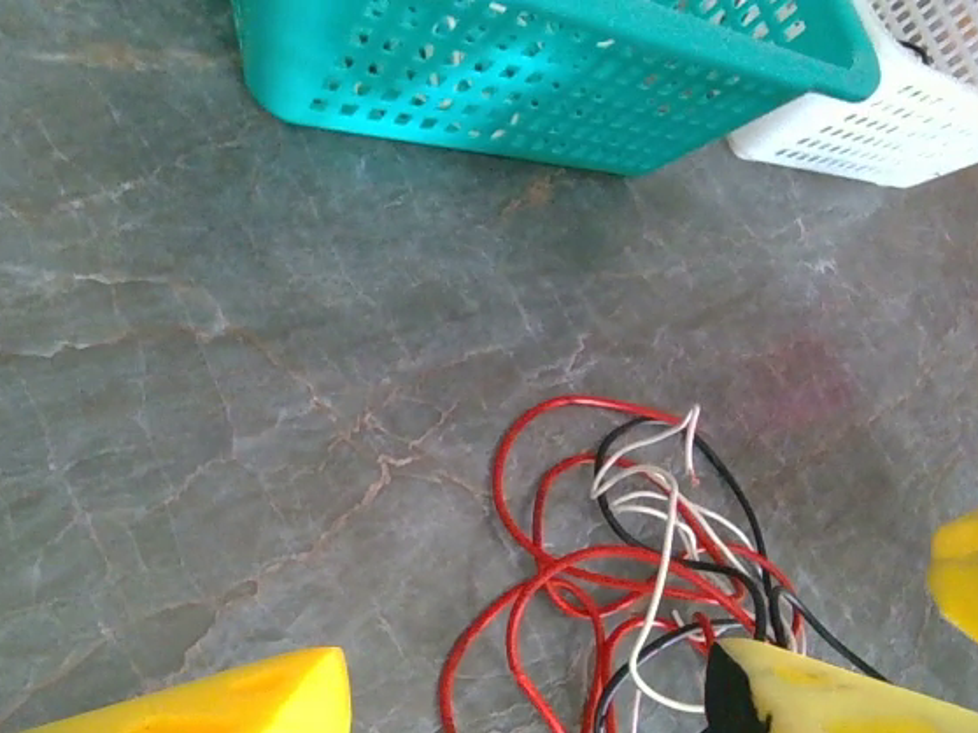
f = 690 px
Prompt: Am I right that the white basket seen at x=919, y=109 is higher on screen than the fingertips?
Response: yes

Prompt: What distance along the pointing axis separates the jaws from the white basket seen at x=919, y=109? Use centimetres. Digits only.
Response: 31.1

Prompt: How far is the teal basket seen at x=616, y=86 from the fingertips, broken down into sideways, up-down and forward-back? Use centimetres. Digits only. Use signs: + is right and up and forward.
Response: [+3.2, +7.3, +20.6]

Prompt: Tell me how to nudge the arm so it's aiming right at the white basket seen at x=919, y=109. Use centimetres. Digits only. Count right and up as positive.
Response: [+19.7, +6.4]

